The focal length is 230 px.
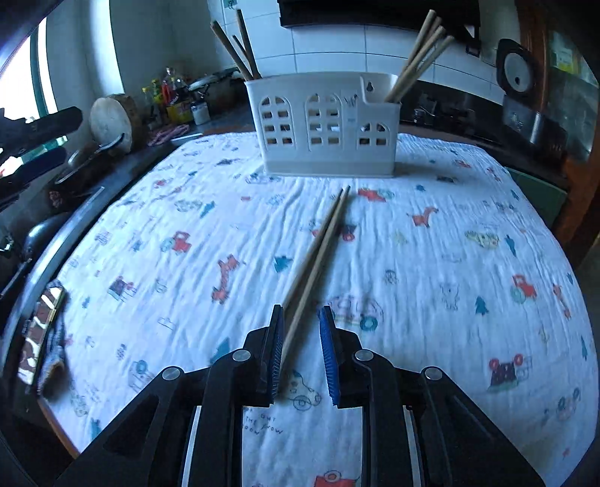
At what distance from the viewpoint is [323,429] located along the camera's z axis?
0.111 m

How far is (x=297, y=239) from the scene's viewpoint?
0.225 metres

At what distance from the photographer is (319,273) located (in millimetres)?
192

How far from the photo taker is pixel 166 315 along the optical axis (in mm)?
177

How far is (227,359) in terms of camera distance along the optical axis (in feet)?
0.230

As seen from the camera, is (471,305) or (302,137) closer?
(471,305)

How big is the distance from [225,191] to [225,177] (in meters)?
0.049

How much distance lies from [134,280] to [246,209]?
0.157m

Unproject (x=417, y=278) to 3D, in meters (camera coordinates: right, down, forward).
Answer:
(0.101, 0.020, 0.178)

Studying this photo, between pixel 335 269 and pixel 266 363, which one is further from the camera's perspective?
pixel 335 269

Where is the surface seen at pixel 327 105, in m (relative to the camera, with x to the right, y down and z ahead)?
(0.034, -0.179, 0.233)

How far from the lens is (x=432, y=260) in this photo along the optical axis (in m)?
0.189

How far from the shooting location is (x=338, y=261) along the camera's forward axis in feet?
0.656

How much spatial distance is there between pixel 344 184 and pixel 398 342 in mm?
209

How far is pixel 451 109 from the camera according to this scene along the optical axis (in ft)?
1.933

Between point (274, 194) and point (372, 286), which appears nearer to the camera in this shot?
point (372, 286)

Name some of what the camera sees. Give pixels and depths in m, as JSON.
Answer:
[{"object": "white utensil caddy", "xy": [322, 125], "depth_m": 0.254}]

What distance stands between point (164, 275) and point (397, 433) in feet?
0.774
